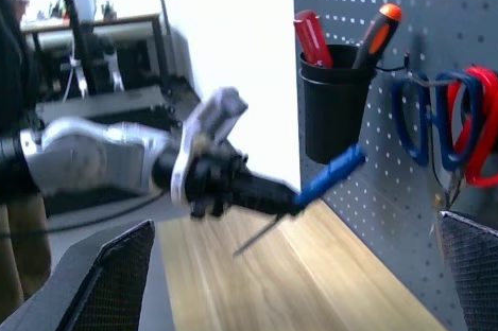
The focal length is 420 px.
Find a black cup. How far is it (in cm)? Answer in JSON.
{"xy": [335, 92], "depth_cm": 43.0}
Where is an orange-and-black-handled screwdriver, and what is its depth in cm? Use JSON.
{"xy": [384, 24], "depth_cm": 38.8}
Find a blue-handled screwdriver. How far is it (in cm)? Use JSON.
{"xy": [351, 159], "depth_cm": 34.9}
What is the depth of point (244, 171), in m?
0.394
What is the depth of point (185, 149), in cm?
37.4
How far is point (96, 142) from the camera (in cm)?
37.7
